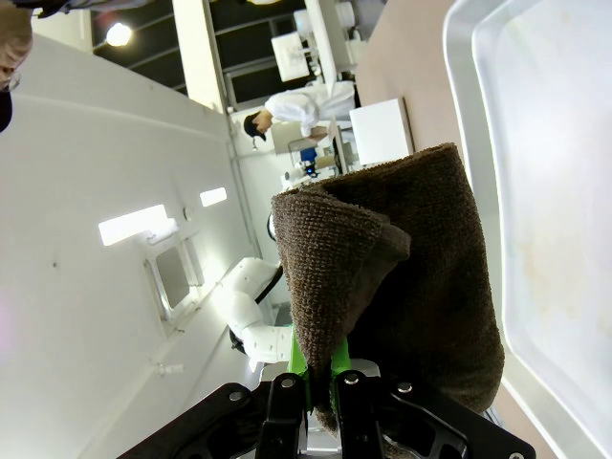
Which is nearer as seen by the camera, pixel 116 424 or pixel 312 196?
pixel 312 196

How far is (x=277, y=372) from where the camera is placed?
12.3cm

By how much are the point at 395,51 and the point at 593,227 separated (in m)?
0.475

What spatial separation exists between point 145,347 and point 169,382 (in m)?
0.392

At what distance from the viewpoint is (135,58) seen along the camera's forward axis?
17.830 feet

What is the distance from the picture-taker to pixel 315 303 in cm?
12.0

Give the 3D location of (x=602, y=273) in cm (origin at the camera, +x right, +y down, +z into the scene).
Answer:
(19.4, 2.4, 16.7)

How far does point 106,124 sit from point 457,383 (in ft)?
10.207

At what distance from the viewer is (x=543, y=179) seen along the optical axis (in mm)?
226

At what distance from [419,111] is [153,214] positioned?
3024 mm

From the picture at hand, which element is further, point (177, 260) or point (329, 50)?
point (177, 260)

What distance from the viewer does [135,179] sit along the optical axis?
2863mm

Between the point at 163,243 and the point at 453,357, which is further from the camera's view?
the point at 163,243

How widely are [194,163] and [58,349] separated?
10.836ft

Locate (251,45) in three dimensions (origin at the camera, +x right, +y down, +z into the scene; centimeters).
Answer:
(-101.0, -349.6, 567.8)

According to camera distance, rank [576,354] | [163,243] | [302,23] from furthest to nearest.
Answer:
[302,23] → [163,243] → [576,354]

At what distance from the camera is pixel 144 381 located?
7.412ft

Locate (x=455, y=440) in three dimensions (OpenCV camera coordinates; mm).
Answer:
(41, 56, 79)

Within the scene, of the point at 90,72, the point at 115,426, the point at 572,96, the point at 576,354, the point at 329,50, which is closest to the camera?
the point at 572,96

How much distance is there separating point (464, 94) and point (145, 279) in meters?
2.884

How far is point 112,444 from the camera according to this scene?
5.436ft

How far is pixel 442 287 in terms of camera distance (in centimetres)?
13.6

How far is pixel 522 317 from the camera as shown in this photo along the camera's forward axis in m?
0.293
